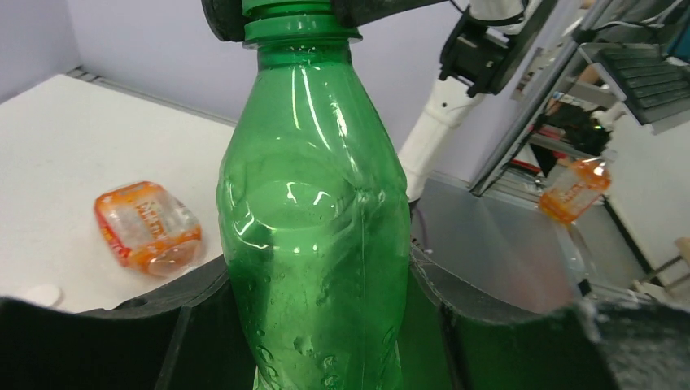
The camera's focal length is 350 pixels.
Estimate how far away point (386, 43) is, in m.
0.726
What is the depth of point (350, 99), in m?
0.088
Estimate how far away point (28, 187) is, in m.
0.568
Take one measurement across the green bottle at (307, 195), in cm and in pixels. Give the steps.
Real span ≈ 5.0 cm
Edges: (217, 195), (405, 195)
Span in the image = 405 − 217 = 188 px
